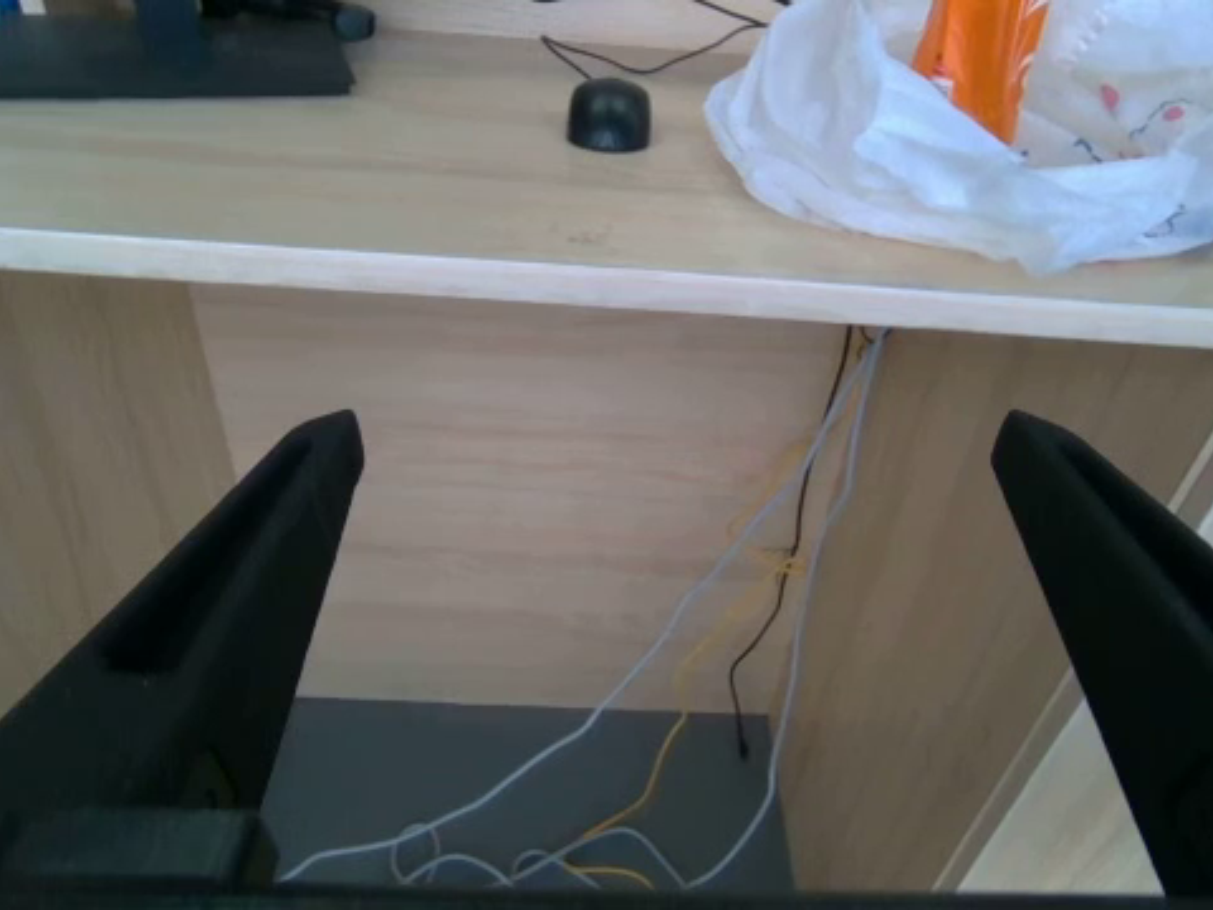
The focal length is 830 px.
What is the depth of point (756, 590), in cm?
110.0
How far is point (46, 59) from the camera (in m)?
0.530
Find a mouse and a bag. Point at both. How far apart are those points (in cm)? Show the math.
Mouse: pixel (610, 109), depth: about 48.8 cm
Bag: pixel (857, 152), depth: about 34.2 cm
Difference across the image: about 13.3 cm
Depth difference = 48.8 - 34.2 = 14.6 cm
Distance = sqrt(difference across the image^2 + depth difference^2) = sqrt(13.3^2 + 14.6^2) = 19.7 cm
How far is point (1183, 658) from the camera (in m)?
0.087
